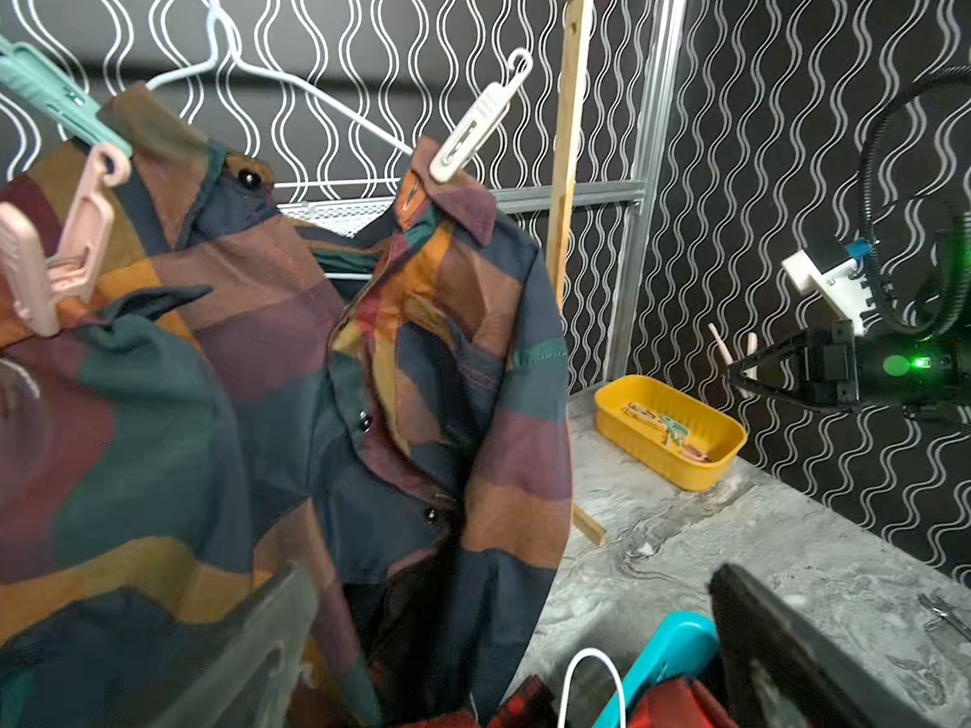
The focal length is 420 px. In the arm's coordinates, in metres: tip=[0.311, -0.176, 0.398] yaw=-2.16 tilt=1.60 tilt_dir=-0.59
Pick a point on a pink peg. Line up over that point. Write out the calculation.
Pink peg: pixel (27, 269)
Going straight down, the gripper lands: below the image
Gap right in the image ≈ -0.164 m
Gap up in the image ≈ 0.072 m
Image right, in the arm's axes = (cos(yaw), sin(yaw)) = (cos(-2.16), sin(-2.16)) = (-0.556, -0.831)
Image up, in the arm's axes = (-sin(yaw), cos(yaw)) = (0.831, -0.556)
Move = gap right × image right + gap up × image up = -0.164 × (-0.556, -0.831) + 0.072 × (0.831, -0.556) = (0.151, 0.096) m
Target = tip + move = (0.311, -0.176) + (0.151, 0.096) = (0.462, -0.080) m
Length of the move = √(0.151² + 0.096²) = 0.179 m
Lined up already (within 0.02 m)? 0.179 ≥ 0.02, so no
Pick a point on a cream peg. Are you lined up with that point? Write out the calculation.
Cream peg: pixel (476, 123)
Going straight down, the gripper lands: below the image
Gap right in the image ≈ -0.024 m
Gap up in the image ≈ 0.193 m
Image right, in the arm's axes = (cos(yaw), sin(yaw)) = (cos(-2.16), sin(-2.16)) = (-0.556, -0.831)
Image up, in the arm's axes = (-sin(yaw), cos(yaw)) = (0.831, -0.556)
Move = gap right × image right + gap up × image up = -0.024 × (-0.556, -0.831) + 0.193 × (0.831, -0.556) = (0.174, -0.087) m
Target = tip + move = (0.311, -0.176) + (0.174, -0.087) = (0.485, -0.263) m
Length of the move = √(0.174² + (-0.087)²) = 0.195 m
Lined up (within 0.02 m)? 0.195 ≥ 0.02, so no
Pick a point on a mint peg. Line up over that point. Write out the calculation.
Mint peg: pixel (47, 98)
Going straight down, the gripper lands: below the image
Gap right in the image ≈ -0.246 m
Gap up in the image ≈ 0.183 m
Image right, in the arm's axes = (cos(yaw), sin(yaw)) = (cos(-2.16), sin(-2.16)) = (-0.556, -0.831)
Image up, in the arm's axes = (-sin(yaw), cos(yaw)) = (0.831, -0.556)
Move = gap right × image right + gap up × image up = -0.246 × (-0.556, -0.831) + 0.183 × (0.831, -0.556) = (0.289, 0.103) m
Target = tip + move = (0.311, -0.176) + (0.289, 0.103) = (0.600, -0.073) m
Length of the move = √(0.289² + 0.103²) = 0.307 m
Lined up already (within 0.02 m)? 0.307 ≥ 0.02, so no
